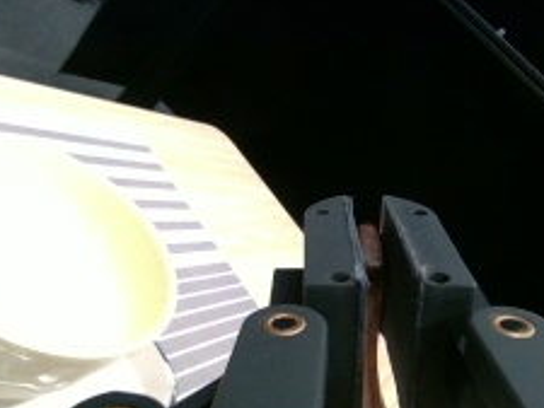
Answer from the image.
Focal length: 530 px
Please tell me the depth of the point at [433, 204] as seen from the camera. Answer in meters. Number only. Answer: 1.346
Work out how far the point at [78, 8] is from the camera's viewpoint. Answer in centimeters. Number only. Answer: 250.7
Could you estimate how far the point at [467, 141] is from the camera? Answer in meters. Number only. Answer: 1.286
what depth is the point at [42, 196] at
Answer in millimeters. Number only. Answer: 276
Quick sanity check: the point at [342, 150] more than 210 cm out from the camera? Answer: No.
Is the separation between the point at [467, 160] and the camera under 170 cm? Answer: Yes.
